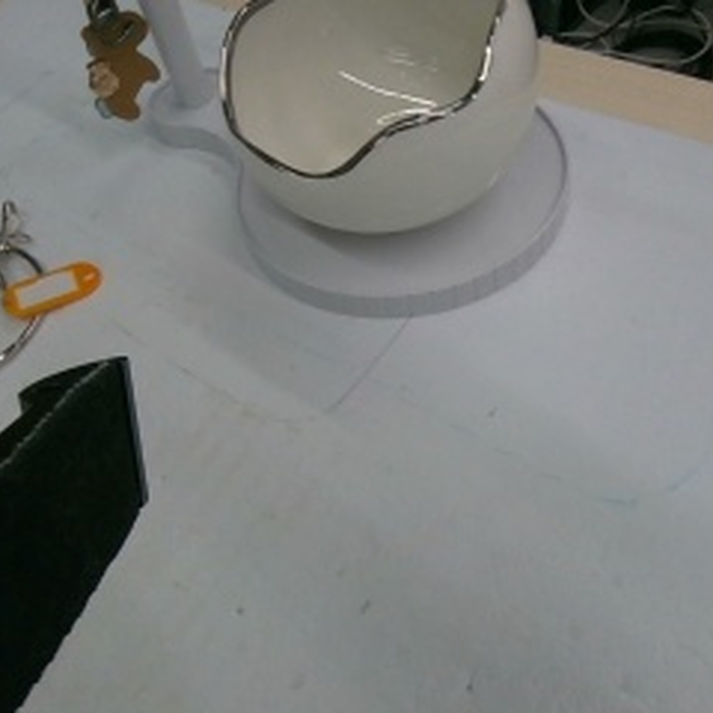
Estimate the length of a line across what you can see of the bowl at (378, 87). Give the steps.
Physical size ≈ 12.8 cm
Opposite edges: (224, 115), (533, 115)
Size in pixels = 533 − 224 = 309 px
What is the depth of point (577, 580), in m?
0.219
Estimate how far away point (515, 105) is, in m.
0.248
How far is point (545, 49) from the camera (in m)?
0.420
